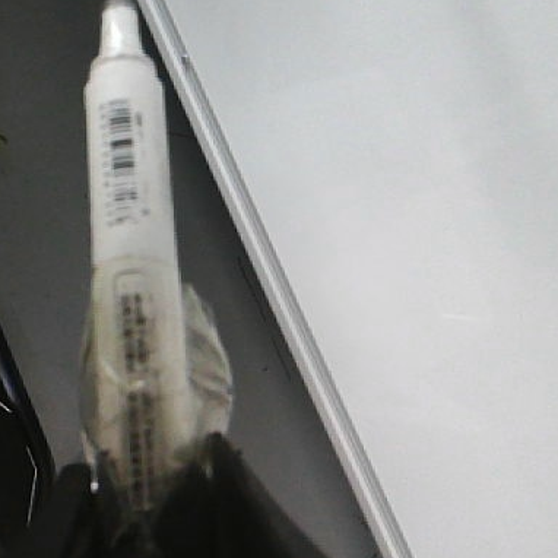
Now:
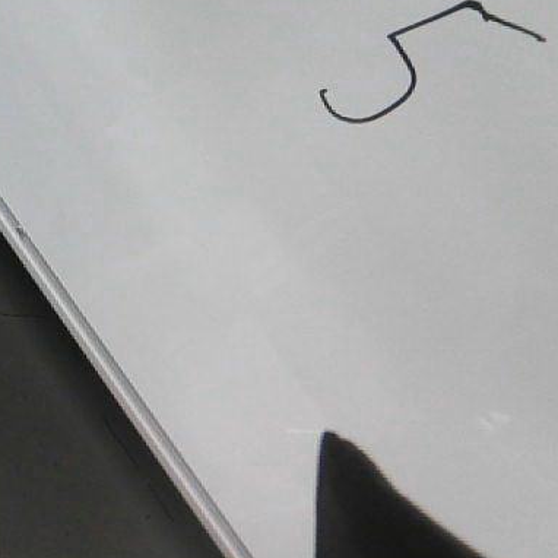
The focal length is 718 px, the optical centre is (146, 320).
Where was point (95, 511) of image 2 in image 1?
hidden
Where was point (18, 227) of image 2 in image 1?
[184, 56]
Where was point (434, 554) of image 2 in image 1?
on the gripper
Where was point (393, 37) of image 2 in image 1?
out of view
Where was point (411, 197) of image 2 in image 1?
out of view
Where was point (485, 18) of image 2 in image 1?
out of view
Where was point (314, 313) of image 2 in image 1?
out of view
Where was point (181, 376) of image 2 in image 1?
[351, 285]
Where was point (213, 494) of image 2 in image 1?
[358, 427]
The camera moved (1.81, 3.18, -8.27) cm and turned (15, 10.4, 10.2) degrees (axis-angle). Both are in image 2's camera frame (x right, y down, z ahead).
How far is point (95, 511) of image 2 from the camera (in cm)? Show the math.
In image 1: hidden, so can't triangulate
Depth ≈ 114.3 cm
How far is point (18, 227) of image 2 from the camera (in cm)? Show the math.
In image 1: (184, 56)
Lens distortion: small
Without the rotation = (184, 56) rotated by (-15, -10.4, -10.2) degrees = (26, 262)
Parallax in y = 262 − 227 = 35 px
Pixels from centre = 262 − 320 = -58 px
Depth = (focal length × move down − pixels from centre × move ahead) ÷ parallax = (718 × 3.18 − (-58) × (-8.27)) ÷ 35 = (2283.24 − 479.66) ÷ 35 = 1803.58 ÷ 35 = 51.5 cm
